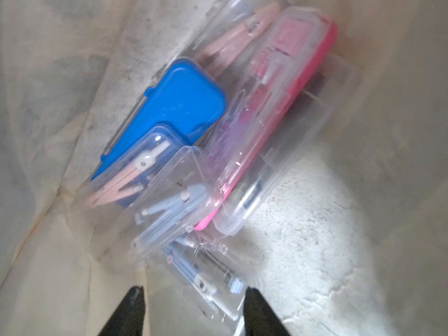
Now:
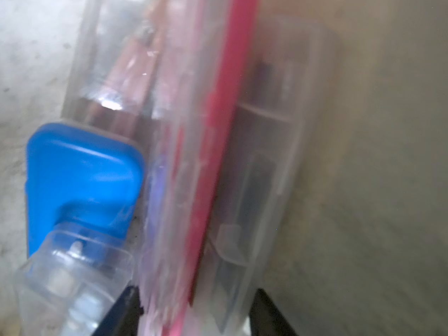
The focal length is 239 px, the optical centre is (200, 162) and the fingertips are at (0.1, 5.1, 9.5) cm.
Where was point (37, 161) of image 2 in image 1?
[170, 80]
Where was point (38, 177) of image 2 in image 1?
[165, 89]
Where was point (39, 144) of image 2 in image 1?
[175, 69]
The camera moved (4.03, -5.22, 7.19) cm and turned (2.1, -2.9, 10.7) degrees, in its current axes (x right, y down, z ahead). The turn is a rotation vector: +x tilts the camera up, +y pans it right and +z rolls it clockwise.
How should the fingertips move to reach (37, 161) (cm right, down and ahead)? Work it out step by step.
Same point in image 1: (170, 80)
Lens distortion: small
With the camera's turn undone = (170, 80) rotated by (-2.1, 2.9, -10.7) degrees = (169, 96)
Parallax in x = 169 - 37 = 132 px
Pixels from centre = 169 - 200 = -31 px
Depth = (focal length * move right - pixels from centre * move ahead) / parallax = (239 * 4.03 - (-31) * 7.19) / 132 = (963.17 - (-222.89)) / 132 = 1186.06 / 132 = 9.0 cm
Right of the camera = (x - centre x) * depth / focal length = (37 - 200) * 9.0 / 239 = -6.1 cm
Down from the camera = (y - centre y) * depth / focal length = (161 - 162) * 9.0 / 239 = 0.0 cm
Offset = (right, down, depth) - fingertips = (-6.1, 0.0, 9.0) - (0.1, 5.1, 9.5) = (-6.2, -5.1, -0.5) cm
Would the fingertips close on that exact spot? no
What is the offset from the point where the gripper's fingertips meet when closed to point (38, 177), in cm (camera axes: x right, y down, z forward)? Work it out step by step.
Same point in image 1: (165, 89)
Lens distortion: small
With the camera's turn undone = (165, 89) rotated by (-2.1, 2.9, -10.7) degrees = (166, 105)
Parallax in x = 166 - 38 = 128 px
Pixels from centre = 166 - 200 = -34 px
Depth = (focal length * move right - pixels from centre * move ahead) / parallax = (239 * 4.03 - (-34) * 7.19) / 128 = (963.17 - (-244.46)) / 128 = 1207.63 / 128 = 9.4 cm
Right of the camera = (x - centre x) * depth / focal length = (38 - 200) * 9.4 / 239 = -6.4 cm
Down from the camera = (y - centre y) * depth / focal length = (177 - 162) * 9.4 / 239 = 0.6 cm
Offset = (right, down, depth) - fingertips = (-6.4, 0.6, 9.4) - (0.1, 5.1, 9.5) = (-6.5, -4.5, -0.1) cm
Would the fingertips close on that exact spot? no
